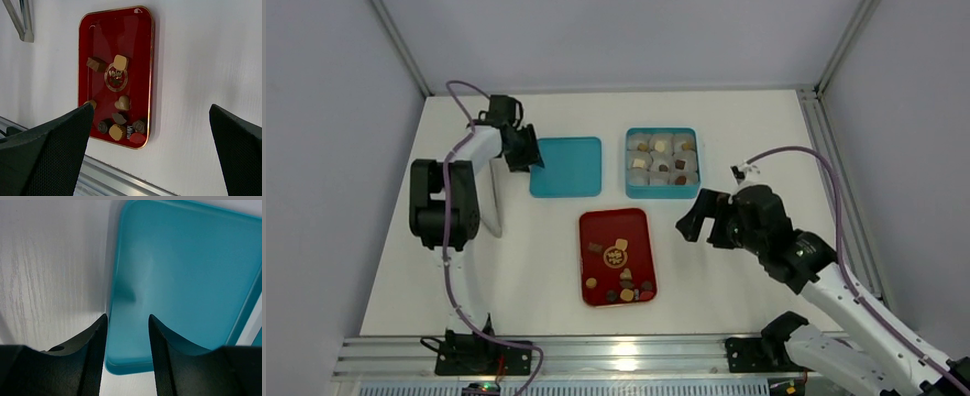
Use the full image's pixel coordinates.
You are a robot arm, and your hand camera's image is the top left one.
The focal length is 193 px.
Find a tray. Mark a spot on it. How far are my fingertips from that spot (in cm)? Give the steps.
Where the fingertips would meet: at (150, 108), depth ≈ 14.9 cm
Tray: at (139, 41), depth ≈ 33.4 cm
Ahead = object depth - fingertip depth = 33.4 - 14.9 = 18.5 cm
Right of the fingertips ≈ -2.4 cm
Down from the fingertips ≈ -9.4 cm
Distance = √(ahead² + right² + down²) = √(18.5² + (-2.4)² + (-9.4)²) = 20.9 cm
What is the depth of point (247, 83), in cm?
25.7
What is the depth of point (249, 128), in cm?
9.6
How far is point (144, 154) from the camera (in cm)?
34.0
